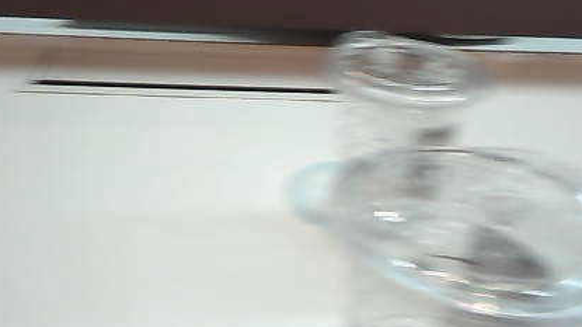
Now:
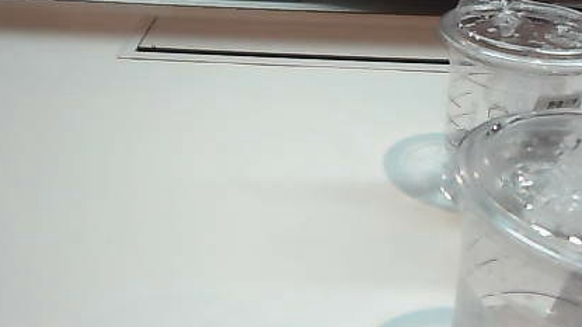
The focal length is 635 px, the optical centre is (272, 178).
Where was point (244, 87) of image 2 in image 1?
[140, 123]
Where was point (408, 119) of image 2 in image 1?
[303, 149]
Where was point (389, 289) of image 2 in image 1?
[289, 320]
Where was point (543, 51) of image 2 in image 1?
[416, 87]
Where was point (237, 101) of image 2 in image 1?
[134, 137]
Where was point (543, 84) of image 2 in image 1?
[417, 118]
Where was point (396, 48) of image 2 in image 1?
[289, 78]
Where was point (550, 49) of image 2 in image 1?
[422, 85]
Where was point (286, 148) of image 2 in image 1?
[185, 183]
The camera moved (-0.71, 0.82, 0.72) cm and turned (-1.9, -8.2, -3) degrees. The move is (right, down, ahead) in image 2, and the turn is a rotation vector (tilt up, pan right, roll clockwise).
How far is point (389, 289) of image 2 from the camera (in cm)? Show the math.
In image 1: (289, 320)
Lens distortion: small
With the camera's turn undone = (289, 320) rotated by (1.9, 8.2, 3) degrees = (373, 303)
Disparity in x = 373 - 389 = -16 px
Pixels from centre = 373 - 272 = 101 px
Depth = (focal length * move right - pixels from centre * move ahead) / disparity = (635 * (-0.71) - 101 * 0.72) / (-16) = (-450.85 - 72.72) / (-16) = -523.57 / (-16) = 32.7 cm
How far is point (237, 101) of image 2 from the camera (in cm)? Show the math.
In image 1: (134, 137)
Lens distortion: small
With the camera's turn undone = (134, 137) rotated by (1.9, 8.2, 3) degrees = (229, 112)
Disparity in y = 112 - 101 = 11 px
Pixels from centre = 112 - 178 = -66 px
Depth = (focal length * move down - pixels from centre * move ahead) / disparity = (635 * 0.82 - (-66) * 0.72) / 11 = (520.7 - (-47.52)) / 11 = 568.22 / 11 = 51.7 cm
